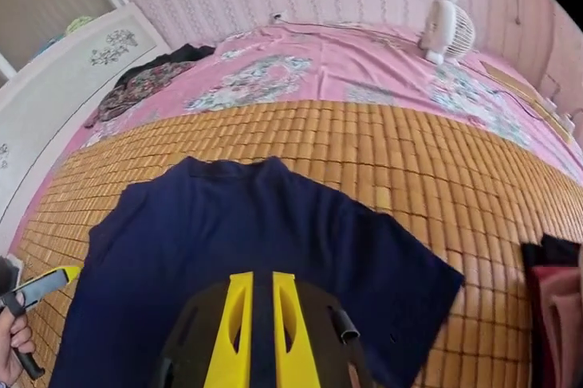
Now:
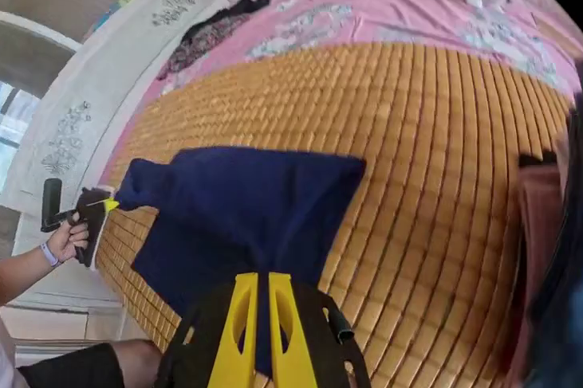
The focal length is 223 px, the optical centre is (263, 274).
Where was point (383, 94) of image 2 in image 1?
[375, 172]
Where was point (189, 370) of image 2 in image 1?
on the gripper
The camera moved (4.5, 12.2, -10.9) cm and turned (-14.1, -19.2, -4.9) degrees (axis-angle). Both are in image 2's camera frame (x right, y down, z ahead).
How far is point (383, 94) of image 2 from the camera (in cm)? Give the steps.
Same point in image 1: (375, 172)
Lens distortion: too large to triangulate
Depth by eye: about 27.2 cm
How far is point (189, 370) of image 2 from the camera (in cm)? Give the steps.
Same point in image 1: it moves with the camera, so can't triangulate
Depth by eye: about 6.8 cm
